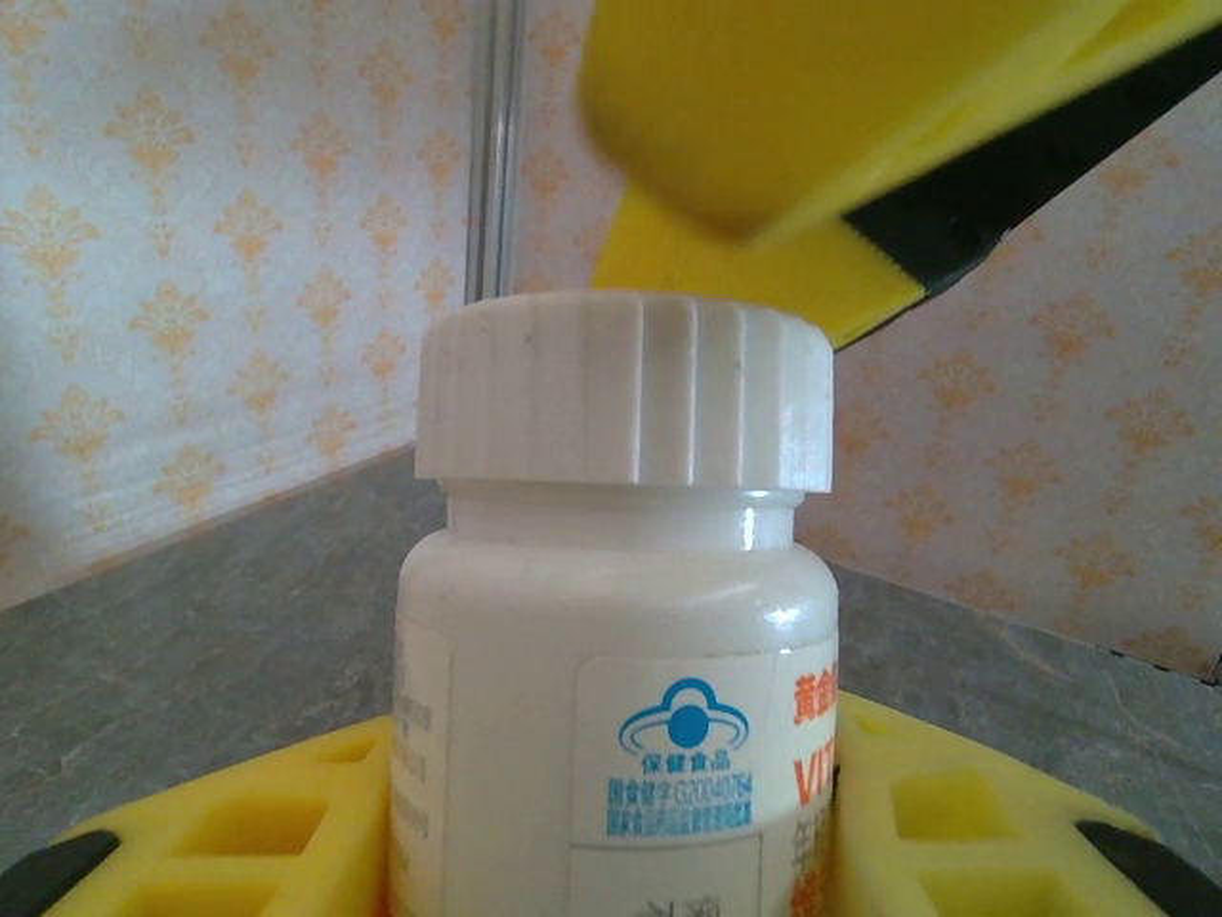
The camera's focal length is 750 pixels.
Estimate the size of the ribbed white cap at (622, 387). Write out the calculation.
Real span ≈ 3.7 cm
Opposite edges: (421, 381), (831, 395)
Span in the image = √((831 − 421)² + (395 − 381)²) = 410 px
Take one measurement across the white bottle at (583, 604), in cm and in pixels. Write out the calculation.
Real span ≈ 3.9 cm
Opposite edges: (400, 604), (835, 604)
Span in the image = 835 − 400 = 435 px
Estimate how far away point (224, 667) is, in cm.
44.0
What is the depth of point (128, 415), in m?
0.529
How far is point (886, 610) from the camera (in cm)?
58.2
